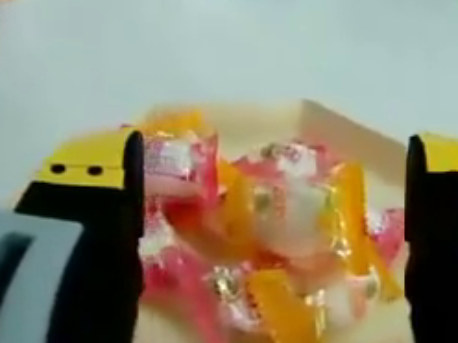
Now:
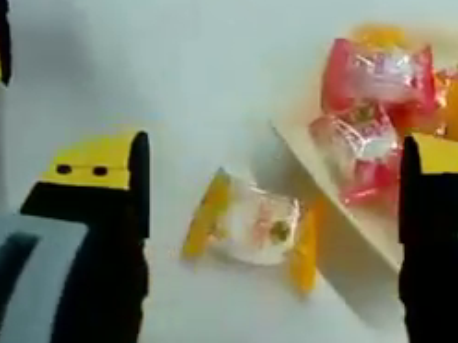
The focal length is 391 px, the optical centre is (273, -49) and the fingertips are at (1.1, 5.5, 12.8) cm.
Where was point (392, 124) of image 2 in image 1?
[167, 220]
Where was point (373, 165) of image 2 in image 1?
[146, 264]
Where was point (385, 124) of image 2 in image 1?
[157, 220]
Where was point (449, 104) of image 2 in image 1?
[230, 201]
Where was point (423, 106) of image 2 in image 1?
[205, 201]
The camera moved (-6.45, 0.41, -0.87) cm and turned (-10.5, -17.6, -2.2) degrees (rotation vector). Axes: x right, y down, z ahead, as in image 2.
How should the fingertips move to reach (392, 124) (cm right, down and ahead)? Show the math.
In image 1: (167, 220)
Lens distortion: too large to triangulate
Estimated depth ≈ 18.1 cm
Right of the camera ≈ 6.1 cm
Down from the camera ≈ 9.0 cm
Offset = (right, down, depth) - fingertips = (6.1, 9.0, 18.1) - (1.1, 5.5, 12.8) = (5.0, 3.5, 5.3) cm
Between the fingers? no
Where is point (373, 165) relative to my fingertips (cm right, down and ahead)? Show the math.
In image 1: (146, 264)
Lens distortion: too large to triangulate
Estimated depth ≈ 16.3 cm
Right of the camera ≈ 4.8 cm
Down from the camera ≈ 10.3 cm
Offset = (right, down, depth) - fingertips = (4.8, 10.3, 16.3) - (1.1, 5.5, 12.8) = (3.7, 4.8, 3.5) cm
Between the fingers? no
